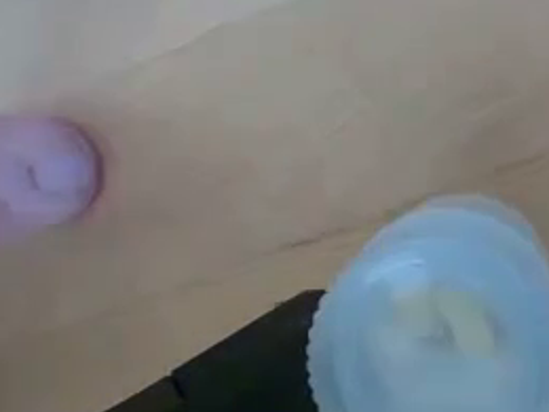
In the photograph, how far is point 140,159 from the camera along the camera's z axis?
160 mm

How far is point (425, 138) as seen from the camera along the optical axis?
13.8 cm

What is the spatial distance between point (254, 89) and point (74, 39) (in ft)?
0.138

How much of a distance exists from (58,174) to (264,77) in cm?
4.8

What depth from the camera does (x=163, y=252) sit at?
160mm

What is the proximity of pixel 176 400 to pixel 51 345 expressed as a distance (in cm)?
10.7

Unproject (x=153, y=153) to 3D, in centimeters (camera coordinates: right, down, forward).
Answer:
(-2.5, -1.2, 15.9)

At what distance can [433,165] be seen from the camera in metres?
0.138

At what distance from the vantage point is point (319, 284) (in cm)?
14.9

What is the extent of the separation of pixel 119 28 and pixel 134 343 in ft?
0.228

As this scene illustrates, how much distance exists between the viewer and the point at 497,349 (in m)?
0.083

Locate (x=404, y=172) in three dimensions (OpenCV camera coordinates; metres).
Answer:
(0.027, -0.007, 0.141)

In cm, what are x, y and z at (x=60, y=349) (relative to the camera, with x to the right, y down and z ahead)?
(-4.7, 3.3, 17.1)

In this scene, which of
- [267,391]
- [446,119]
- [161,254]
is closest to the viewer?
[267,391]

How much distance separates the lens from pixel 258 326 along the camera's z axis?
91mm

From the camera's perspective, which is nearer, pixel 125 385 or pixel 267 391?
pixel 267 391

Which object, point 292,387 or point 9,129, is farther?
point 9,129

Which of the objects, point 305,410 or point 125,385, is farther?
point 125,385

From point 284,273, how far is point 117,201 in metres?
0.041

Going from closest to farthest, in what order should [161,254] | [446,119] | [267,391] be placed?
1. [267,391]
2. [446,119]
3. [161,254]

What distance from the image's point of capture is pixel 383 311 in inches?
3.46

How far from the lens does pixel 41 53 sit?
6.50 inches

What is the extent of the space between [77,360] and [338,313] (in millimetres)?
98
